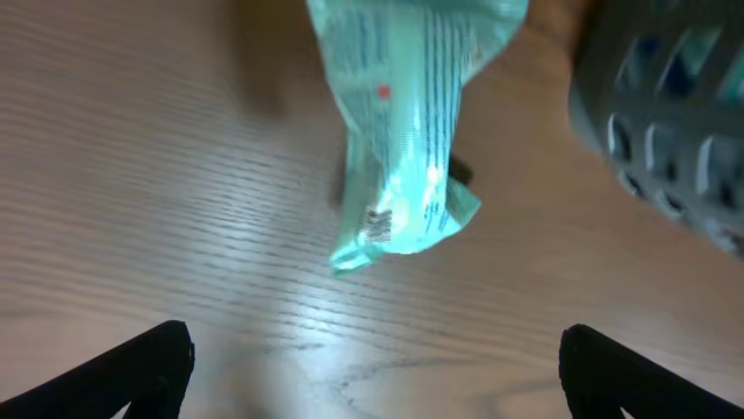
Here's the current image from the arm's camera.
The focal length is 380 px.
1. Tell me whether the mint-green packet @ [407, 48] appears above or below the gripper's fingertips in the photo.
above
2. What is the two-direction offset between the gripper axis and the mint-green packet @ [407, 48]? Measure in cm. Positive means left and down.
(-1.3, -6.5)
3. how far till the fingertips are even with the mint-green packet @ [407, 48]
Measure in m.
0.076
